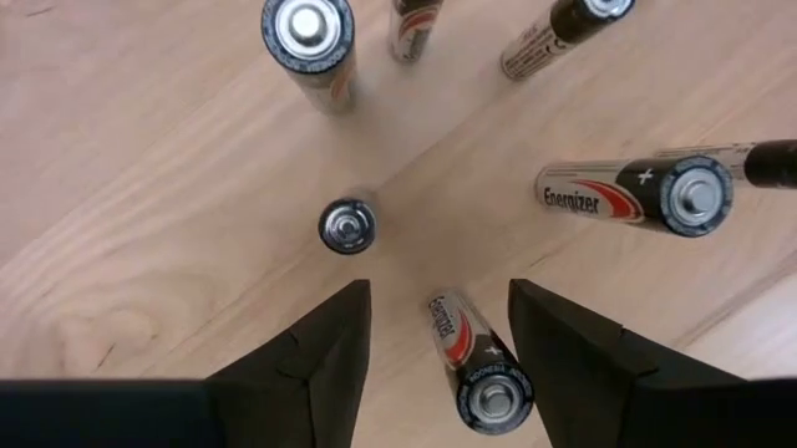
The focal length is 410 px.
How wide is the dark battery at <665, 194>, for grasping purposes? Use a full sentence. To fit around the dark battery at <665, 194>, the fingers should spread 0.012 metres.
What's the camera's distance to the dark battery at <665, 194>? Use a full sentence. The distance between the lens and the dark battery at <665, 194> is 0.067 metres.
